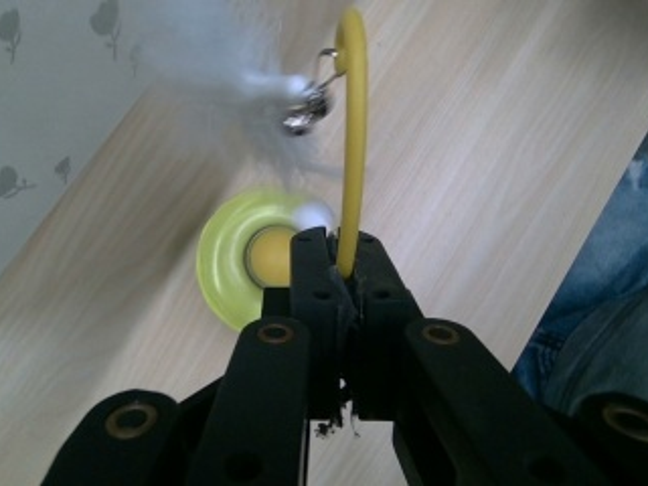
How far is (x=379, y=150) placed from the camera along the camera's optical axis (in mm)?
309

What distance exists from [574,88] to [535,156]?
0.204 ft

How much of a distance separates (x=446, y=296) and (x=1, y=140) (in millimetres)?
274

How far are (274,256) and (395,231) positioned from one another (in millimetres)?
93

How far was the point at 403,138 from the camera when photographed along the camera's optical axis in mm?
313

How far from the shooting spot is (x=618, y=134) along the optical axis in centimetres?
34.2

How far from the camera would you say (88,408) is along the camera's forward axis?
0.268 metres

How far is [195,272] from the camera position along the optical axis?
0.931ft

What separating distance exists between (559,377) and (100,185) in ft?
1.220

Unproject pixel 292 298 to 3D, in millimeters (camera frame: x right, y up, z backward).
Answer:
(-6, -11, -89)

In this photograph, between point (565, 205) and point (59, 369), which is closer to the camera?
point (59, 369)

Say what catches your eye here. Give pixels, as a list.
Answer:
- white feather tuft (209, 55)
- small metal bell (300, 114)

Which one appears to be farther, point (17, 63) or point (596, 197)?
point (596, 197)

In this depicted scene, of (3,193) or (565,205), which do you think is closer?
(3,193)

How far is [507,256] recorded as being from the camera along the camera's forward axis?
322 millimetres

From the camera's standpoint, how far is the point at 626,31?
348mm

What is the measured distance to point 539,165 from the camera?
32.9 centimetres

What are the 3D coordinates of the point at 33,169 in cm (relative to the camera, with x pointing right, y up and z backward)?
(-15.0, 3.8, -21.6)
